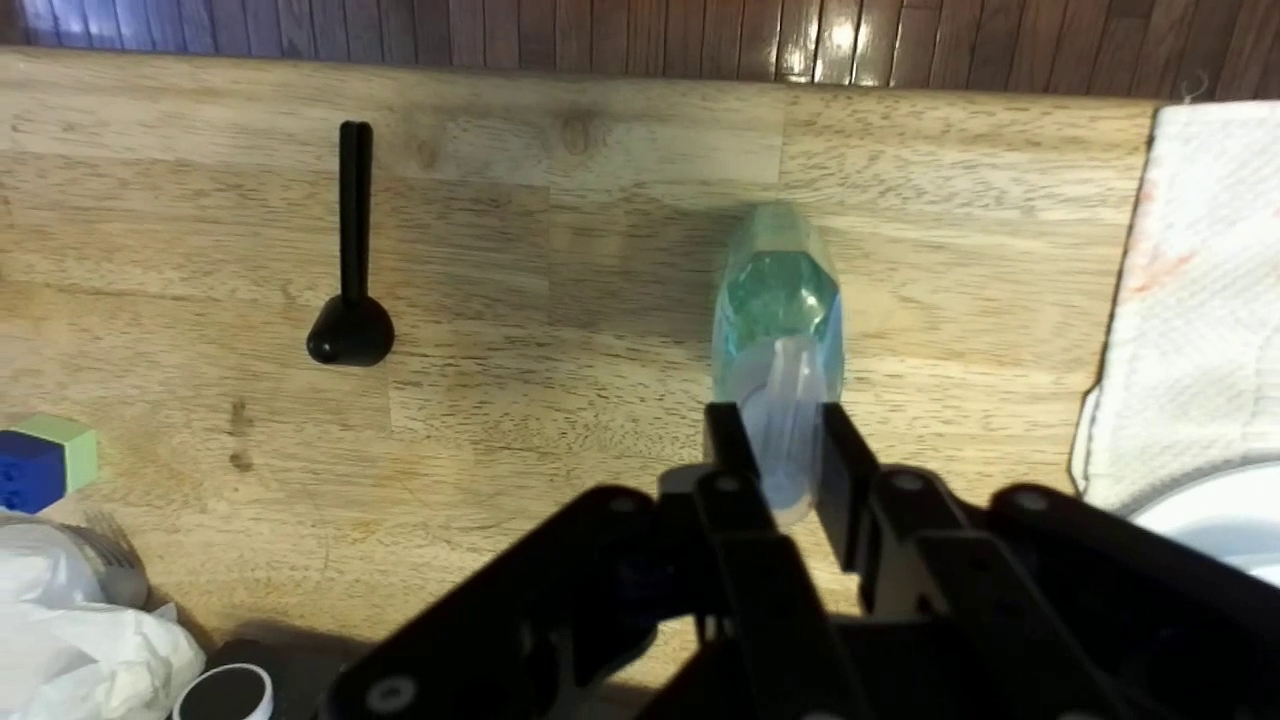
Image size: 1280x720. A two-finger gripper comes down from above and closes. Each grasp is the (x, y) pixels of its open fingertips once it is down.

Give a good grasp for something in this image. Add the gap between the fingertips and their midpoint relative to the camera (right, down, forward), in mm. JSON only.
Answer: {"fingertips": [[319, 241], [391, 252]], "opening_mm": 35, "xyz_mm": [-134, -54, 338]}

